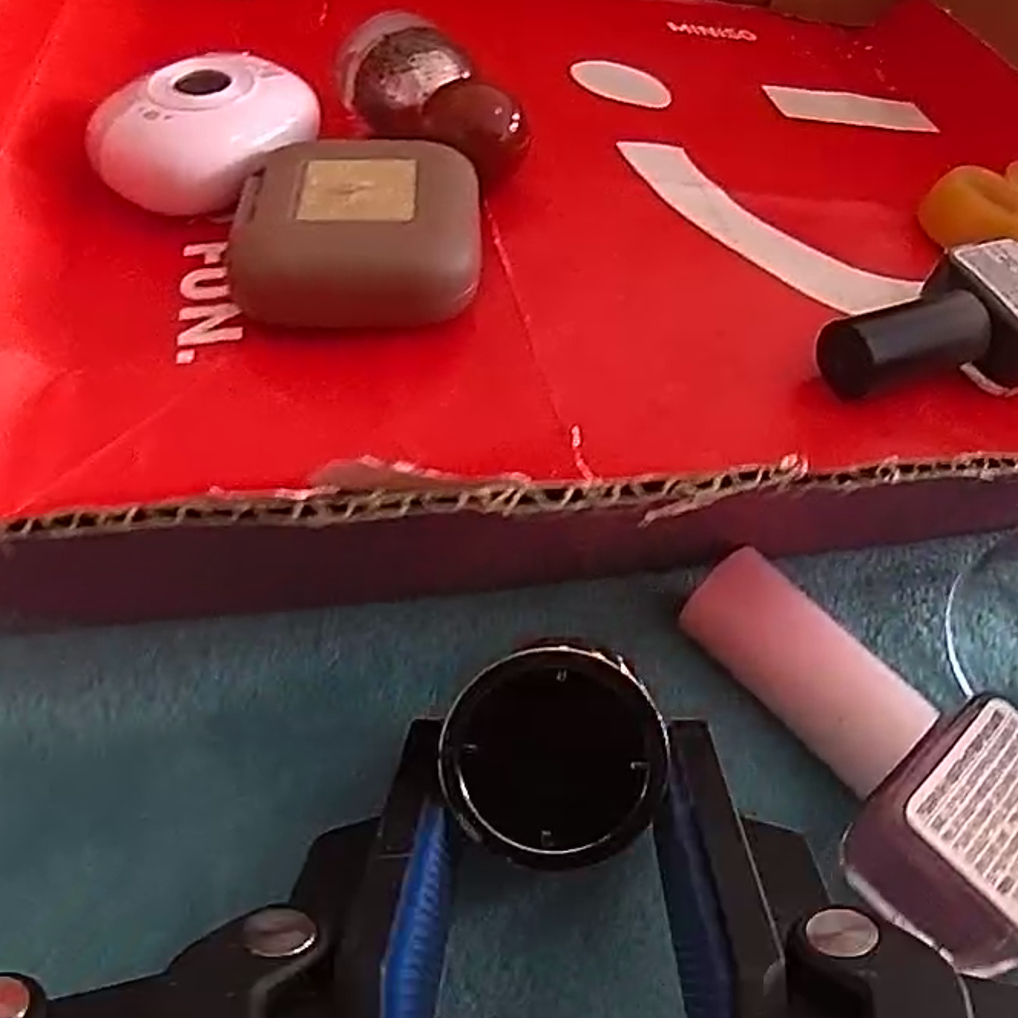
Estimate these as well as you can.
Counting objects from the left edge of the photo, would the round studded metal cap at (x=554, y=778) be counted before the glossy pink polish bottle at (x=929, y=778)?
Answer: Yes
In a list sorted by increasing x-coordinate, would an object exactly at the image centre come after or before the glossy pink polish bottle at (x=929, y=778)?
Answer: Before
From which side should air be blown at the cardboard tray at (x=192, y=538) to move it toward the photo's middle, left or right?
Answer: Left
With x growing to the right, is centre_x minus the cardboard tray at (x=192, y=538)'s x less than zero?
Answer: No
